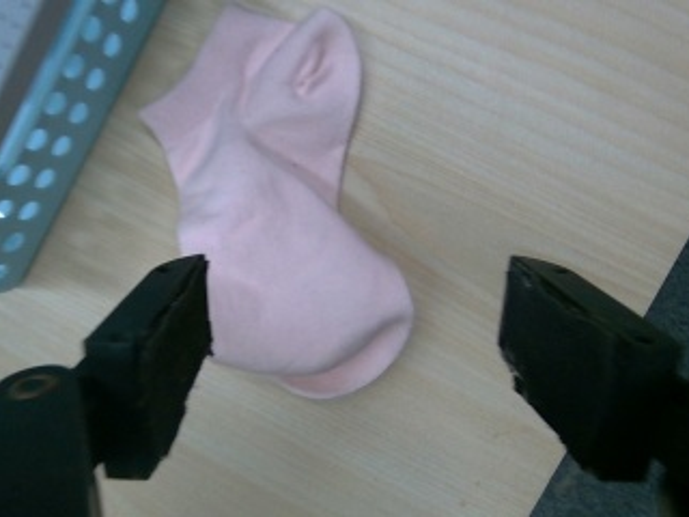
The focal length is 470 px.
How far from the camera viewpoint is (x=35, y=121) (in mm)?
157

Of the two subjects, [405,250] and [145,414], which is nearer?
[145,414]

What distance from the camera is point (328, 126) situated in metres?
0.199

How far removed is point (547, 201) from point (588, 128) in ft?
0.111

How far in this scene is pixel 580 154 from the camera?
199mm

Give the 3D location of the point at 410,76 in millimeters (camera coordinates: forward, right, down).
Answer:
(198, 27, -76)

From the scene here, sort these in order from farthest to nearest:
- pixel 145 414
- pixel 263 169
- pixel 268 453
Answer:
pixel 268 453
pixel 263 169
pixel 145 414

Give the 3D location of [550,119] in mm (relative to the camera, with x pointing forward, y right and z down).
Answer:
(198, 85, -57)

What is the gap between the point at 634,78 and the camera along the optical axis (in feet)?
0.645

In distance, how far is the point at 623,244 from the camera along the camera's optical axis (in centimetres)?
20.1

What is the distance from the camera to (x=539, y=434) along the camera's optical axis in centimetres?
20.7

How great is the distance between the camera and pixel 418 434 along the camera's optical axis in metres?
0.208

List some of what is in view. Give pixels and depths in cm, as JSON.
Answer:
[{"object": "sock", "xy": [291, 231], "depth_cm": 18.5}]

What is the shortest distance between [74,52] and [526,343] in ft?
0.563

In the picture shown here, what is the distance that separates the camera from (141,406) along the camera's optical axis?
0.220 ft

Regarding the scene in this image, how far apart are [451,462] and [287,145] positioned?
6.13 inches

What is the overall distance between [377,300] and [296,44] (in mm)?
109
